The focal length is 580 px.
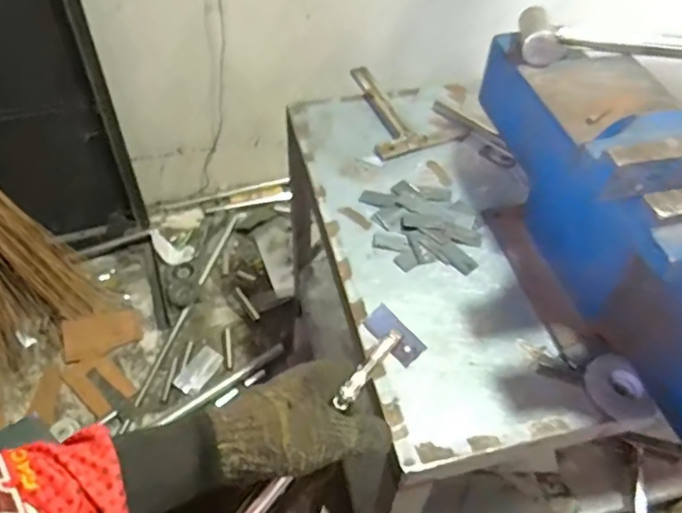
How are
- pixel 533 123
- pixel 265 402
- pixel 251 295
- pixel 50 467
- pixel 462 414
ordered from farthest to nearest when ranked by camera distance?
pixel 251 295, pixel 533 123, pixel 462 414, pixel 265 402, pixel 50 467

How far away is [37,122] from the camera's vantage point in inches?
42.42

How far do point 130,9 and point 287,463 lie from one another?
1.007m

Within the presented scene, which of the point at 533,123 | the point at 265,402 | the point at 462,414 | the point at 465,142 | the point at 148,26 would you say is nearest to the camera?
the point at 265,402

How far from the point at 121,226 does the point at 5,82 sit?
399mm

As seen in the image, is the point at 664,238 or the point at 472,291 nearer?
the point at 664,238

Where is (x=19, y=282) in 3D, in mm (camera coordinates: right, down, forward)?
(-635, 52, 1142)

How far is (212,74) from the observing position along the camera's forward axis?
1.264m

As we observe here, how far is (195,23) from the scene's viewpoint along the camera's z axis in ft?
3.833

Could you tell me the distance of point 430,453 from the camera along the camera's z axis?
554 mm

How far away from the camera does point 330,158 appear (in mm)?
835

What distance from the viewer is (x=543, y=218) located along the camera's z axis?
70.9 cm

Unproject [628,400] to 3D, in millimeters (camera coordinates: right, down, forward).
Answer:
(292, 146, 587)

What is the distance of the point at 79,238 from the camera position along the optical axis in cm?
130.1

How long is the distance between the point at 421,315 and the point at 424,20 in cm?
85.4

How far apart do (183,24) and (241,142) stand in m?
0.319

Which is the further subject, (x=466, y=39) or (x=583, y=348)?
(x=466, y=39)

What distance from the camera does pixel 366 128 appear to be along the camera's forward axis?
86.2 cm

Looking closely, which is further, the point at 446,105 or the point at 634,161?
the point at 446,105

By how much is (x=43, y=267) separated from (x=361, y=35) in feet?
2.719

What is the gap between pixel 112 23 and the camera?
110.9 cm

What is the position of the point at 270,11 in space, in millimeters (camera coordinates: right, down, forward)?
(-146, -507, 1197)

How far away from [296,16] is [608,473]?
1.040 m
